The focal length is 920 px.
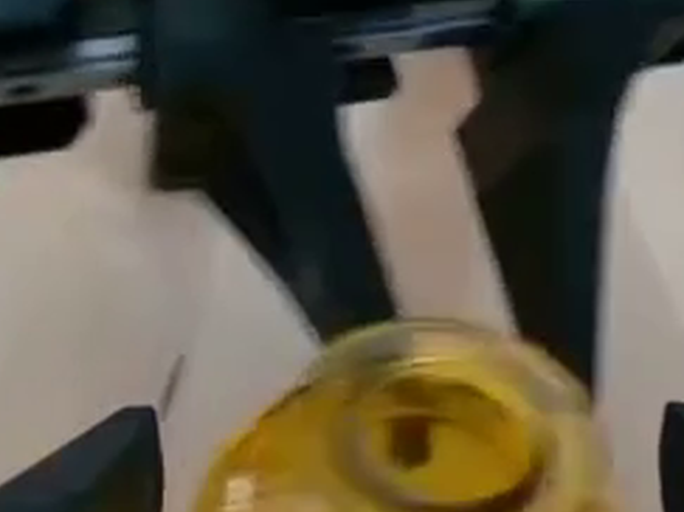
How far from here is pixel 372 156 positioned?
0.328m

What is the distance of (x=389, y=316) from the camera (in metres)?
0.158

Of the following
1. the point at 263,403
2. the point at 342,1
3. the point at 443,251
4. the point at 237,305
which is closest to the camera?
the point at 342,1

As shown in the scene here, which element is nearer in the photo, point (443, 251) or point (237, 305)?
point (237, 305)

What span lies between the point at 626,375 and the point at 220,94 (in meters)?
0.153

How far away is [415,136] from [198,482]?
177 mm

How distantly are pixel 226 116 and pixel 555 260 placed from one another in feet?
0.223

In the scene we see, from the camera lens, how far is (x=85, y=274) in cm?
26.3

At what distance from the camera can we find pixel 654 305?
27.7cm

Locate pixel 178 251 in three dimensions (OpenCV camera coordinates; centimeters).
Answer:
(-5.0, -0.1, 27.5)

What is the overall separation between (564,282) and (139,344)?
0.119 metres

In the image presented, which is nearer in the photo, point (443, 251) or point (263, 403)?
point (263, 403)

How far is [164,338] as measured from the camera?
0.245 metres

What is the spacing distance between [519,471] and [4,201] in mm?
235

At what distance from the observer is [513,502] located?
0.092 metres

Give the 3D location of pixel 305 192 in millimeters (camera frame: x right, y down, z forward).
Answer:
(-6, -11, 155)

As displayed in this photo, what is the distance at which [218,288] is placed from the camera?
0.264 metres

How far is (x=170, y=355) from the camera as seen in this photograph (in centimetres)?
24.0

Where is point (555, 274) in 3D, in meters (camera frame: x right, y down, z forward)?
(0.041, 0.004, 0.175)

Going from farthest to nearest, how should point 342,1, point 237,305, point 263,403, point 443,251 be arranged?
point 443,251 > point 237,305 > point 263,403 > point 342,1

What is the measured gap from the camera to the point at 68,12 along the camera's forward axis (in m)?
0.147

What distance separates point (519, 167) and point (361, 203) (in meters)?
0.042
